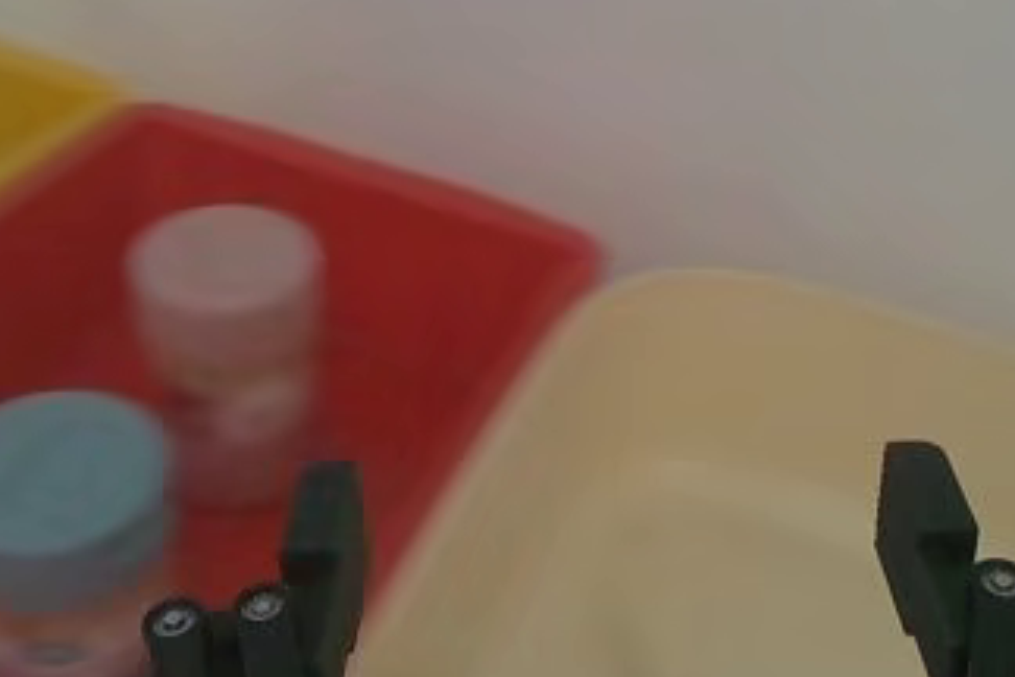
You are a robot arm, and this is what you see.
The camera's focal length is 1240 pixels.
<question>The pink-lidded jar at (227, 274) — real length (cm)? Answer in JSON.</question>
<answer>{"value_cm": 9.0}</answer>
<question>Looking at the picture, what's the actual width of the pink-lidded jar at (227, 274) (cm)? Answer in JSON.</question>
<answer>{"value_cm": 4.7}</answer>
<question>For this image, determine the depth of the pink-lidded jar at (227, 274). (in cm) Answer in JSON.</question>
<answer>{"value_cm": 34.1}</answer>
